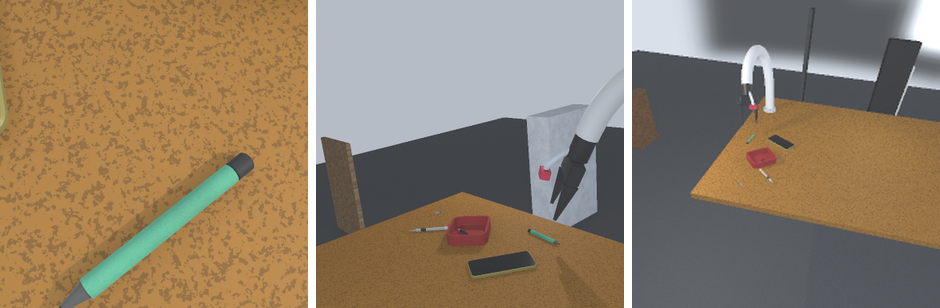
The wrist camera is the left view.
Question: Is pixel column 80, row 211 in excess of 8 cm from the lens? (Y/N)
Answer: Y

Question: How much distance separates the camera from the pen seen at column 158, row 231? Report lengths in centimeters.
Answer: About 15.9 cm

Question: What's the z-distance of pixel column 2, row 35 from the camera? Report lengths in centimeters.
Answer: About 18.7 cm

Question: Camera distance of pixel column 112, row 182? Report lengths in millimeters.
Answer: About 173 mm

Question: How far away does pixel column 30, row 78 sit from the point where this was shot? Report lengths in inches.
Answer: About 7.2 in

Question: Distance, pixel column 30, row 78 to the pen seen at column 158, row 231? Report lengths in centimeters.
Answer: About 10.1 cm

